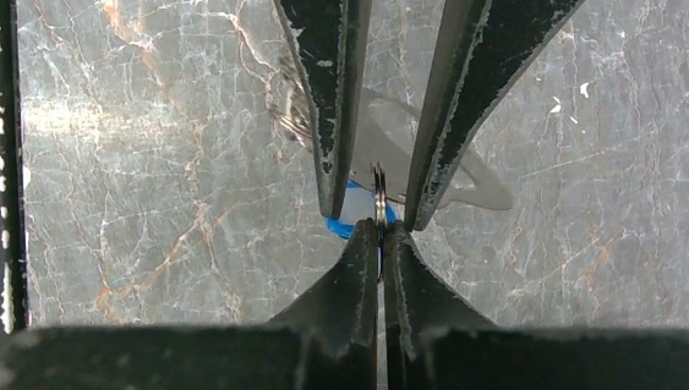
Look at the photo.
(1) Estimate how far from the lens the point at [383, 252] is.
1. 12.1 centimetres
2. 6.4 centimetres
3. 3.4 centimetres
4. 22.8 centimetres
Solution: 1
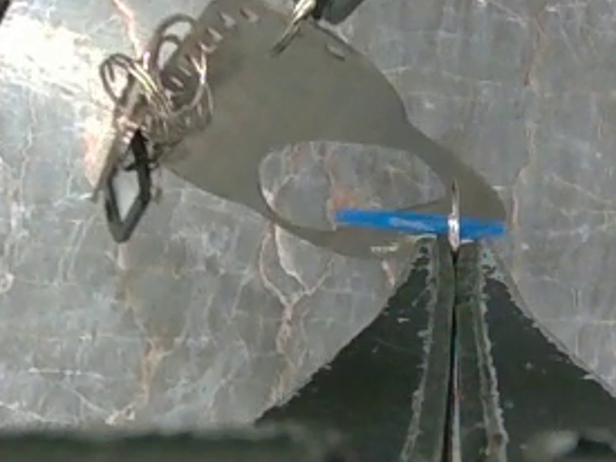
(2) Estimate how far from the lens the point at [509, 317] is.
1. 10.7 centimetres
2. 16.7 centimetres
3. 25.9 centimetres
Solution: 1
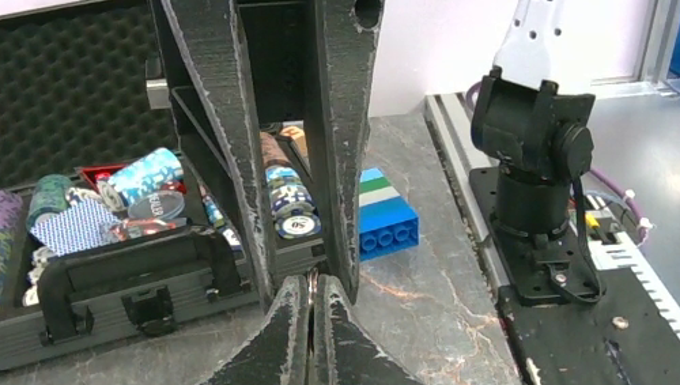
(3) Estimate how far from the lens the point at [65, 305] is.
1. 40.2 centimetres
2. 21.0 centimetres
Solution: 1
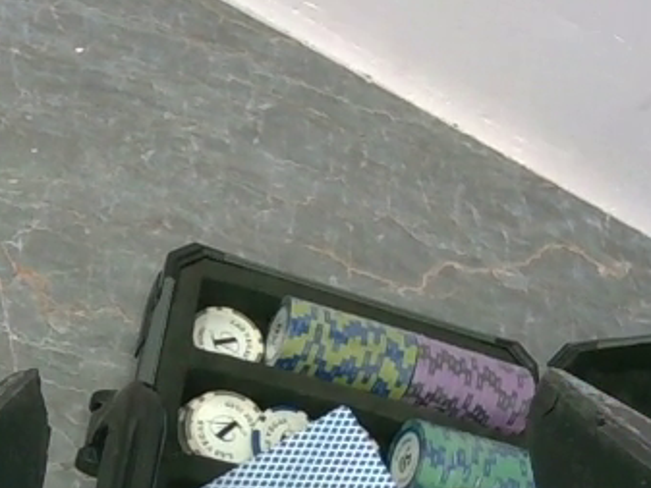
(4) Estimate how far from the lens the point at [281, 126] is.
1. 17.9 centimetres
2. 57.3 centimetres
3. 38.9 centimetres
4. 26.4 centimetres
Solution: 2
